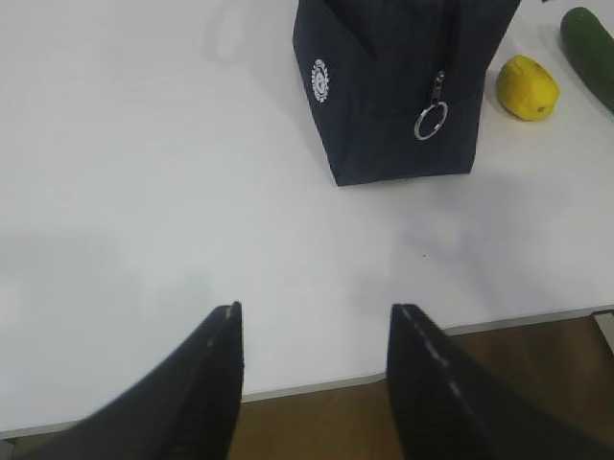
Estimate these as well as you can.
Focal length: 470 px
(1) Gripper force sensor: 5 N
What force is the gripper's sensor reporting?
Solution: The gripper's force sensor reads 5 N.
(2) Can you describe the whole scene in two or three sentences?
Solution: A dark fabric bag or pouch with a metal ring stands on a white tabletop, with a yellow object and a long green object near the right edge. Two dark gripper fingers reach in from the bottom of the view. A brown wooden-looking surface shows below the edge of the table.
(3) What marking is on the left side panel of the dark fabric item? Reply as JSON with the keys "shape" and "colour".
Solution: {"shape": "round emblem", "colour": "white"}
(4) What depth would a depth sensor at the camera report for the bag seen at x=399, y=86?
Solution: 0.316m
